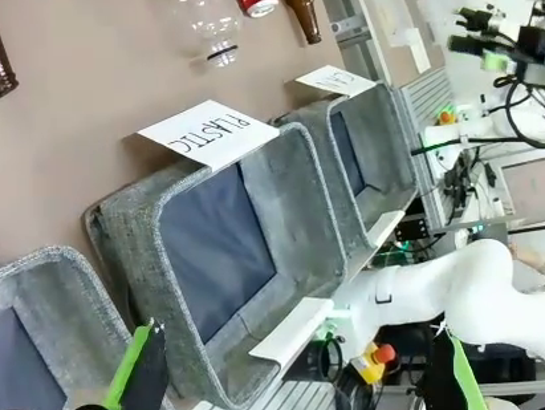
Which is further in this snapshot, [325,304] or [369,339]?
[369,339]

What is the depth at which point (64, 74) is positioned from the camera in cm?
42.7

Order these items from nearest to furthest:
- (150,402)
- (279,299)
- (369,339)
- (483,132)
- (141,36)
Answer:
(150,402)
(141,36)
(279,299)
(369,339)
(483,132)

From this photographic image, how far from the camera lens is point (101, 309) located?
0.327 metres

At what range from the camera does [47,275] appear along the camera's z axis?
1.120ft

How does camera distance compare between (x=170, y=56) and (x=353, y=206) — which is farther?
(x=353, y=206)

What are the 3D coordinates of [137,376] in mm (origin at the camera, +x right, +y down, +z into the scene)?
(-34, 43, 113)

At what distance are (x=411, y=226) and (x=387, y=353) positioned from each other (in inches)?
42.86

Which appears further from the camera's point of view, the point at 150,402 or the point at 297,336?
the point at 297,336

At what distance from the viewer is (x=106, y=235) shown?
16.30 inches

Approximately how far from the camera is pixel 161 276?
0.382 m

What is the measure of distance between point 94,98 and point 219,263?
0.236 m

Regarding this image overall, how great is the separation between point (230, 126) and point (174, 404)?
30.2 centimetres

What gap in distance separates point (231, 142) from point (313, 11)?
447mm

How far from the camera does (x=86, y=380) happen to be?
0.370 m

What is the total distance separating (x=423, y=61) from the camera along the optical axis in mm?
2166

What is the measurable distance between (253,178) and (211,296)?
0.165 metres

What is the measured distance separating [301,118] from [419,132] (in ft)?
4.472

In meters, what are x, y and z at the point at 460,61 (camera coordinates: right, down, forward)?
(1.142, -0.875, 2.687)

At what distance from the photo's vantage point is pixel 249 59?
0.690m

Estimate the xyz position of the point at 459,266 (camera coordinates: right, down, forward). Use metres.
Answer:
(0.339, 0.108, 0.822)

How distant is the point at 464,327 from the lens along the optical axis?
30.01 inches

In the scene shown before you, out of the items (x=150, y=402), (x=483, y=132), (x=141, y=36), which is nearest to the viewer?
(x=150, y=402)
